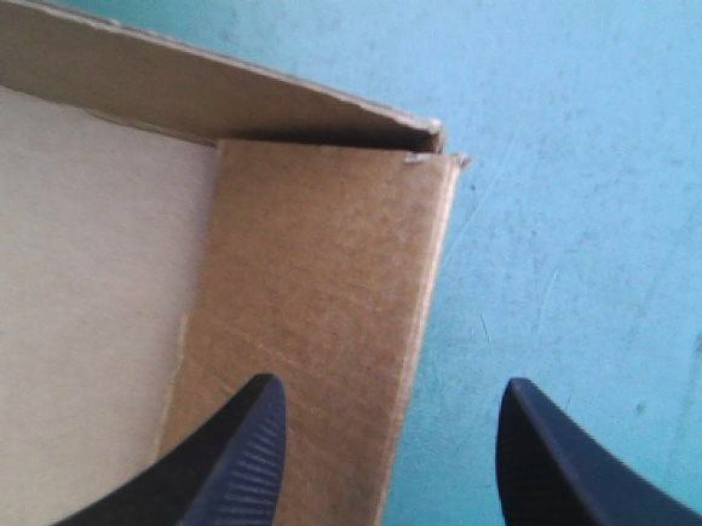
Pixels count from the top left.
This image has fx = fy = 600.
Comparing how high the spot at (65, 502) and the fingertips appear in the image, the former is lower.
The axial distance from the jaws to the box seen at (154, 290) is 10.2 centimeters.
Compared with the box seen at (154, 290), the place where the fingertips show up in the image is lower.
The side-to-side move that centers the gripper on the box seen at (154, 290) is 8.8 centimeters left.
